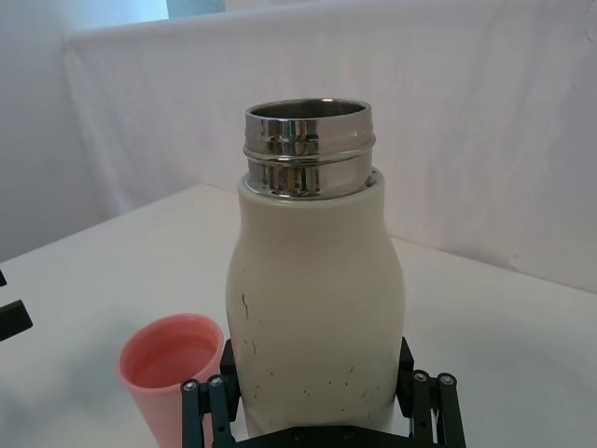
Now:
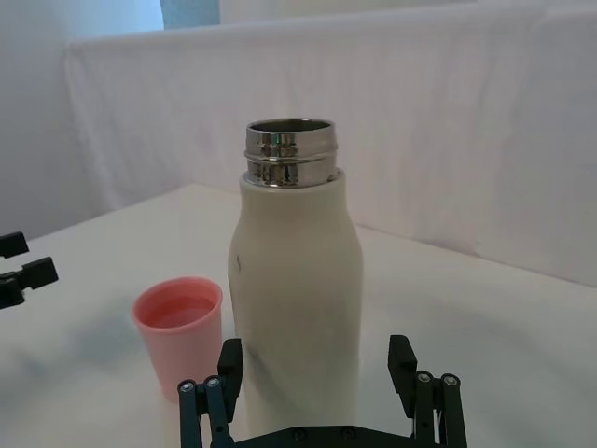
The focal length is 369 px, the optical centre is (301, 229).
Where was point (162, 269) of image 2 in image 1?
[164, 286]
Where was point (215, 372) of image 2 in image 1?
hidden
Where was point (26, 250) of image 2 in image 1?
[4, 283]
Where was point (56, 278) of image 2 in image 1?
[30, 325]
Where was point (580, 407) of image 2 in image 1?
out of view
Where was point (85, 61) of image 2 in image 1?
[84, 55]
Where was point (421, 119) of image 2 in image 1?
[452, 117]
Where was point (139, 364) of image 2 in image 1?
[134, 408]
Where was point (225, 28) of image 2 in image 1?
[229, 16]
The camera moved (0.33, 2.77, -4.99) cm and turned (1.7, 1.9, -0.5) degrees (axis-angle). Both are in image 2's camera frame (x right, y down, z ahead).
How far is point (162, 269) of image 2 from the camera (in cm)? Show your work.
Match in image 1: (164, 286)
Lens distortion: small
Corrected for the turn = (164, 286) rotated by (-1.7, -1.9, 0.5) degrees = (149, 297)
Shift in y = 297 - 269 = 28 px
Pixels from centre = 297 - 229 = 68 px
Depth = (focal length * move down - pixels from centre * move ahead) / shift = (369 * 2.77 - 68 * (-4.99)) / 28 = (1022.13 - (-339.32)) / 28 = 1361.45 / 28 = 48.6 cm
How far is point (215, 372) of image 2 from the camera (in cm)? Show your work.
Match in image 1: hidden, so can't triangulate
Depth: about 29.7 cm
